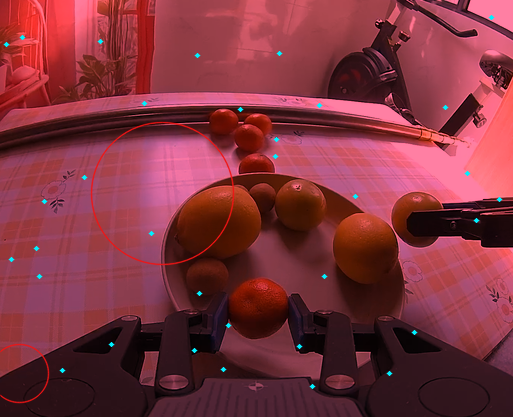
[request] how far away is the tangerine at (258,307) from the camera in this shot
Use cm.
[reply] 13.6 cm
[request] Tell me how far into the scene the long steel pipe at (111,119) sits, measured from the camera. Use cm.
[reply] 33.9 cm
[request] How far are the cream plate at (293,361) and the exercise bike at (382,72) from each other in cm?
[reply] 131.6 cm
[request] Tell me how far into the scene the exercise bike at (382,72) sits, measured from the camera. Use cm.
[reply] 110.0 cm
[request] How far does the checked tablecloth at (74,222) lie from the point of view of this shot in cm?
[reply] 22.7 cm
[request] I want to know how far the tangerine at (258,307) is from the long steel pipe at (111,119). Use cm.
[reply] 33.5 cm
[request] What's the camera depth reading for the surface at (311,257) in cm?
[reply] 24.5 cm
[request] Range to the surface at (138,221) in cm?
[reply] 24.5 cm
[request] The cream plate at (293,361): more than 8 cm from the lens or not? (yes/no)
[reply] Yes
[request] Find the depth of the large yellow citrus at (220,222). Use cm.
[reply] 19.6 cm
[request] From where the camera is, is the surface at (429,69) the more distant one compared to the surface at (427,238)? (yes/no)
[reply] Yes
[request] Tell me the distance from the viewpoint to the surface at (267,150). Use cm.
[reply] 37.1 cm
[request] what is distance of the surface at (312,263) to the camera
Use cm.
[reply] 23.9 cm
